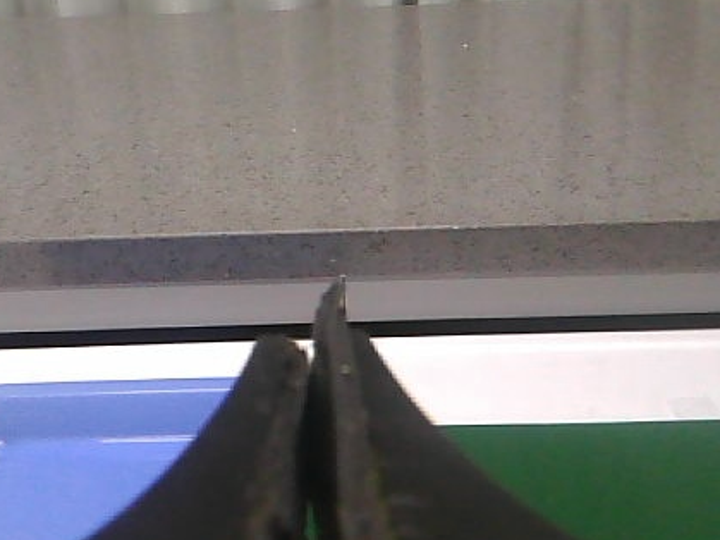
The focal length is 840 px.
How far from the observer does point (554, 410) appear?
1.874 ft

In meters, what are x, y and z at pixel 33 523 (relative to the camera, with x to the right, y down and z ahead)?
(-0.184, 0.142, 0.485)

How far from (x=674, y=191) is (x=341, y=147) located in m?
0.26

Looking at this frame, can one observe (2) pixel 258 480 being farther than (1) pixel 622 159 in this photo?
No

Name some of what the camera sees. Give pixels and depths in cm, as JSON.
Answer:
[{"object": "blue tray", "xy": [19, 492], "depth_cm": 50.3}]

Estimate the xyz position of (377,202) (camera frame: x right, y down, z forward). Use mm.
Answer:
(13, -50, 618)

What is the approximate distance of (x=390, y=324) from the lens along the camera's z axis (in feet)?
2.10

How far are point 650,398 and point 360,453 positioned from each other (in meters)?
0.54

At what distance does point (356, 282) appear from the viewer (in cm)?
61.3

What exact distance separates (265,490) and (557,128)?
695mm

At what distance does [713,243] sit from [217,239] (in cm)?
33.9

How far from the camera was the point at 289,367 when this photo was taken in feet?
0.33

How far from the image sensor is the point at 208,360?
0.61 meters

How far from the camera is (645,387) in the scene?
591 mm

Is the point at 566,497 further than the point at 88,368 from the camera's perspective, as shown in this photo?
No

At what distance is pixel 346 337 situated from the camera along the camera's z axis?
0.11 metres

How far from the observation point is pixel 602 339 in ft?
2.09

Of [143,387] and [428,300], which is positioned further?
[428,300]
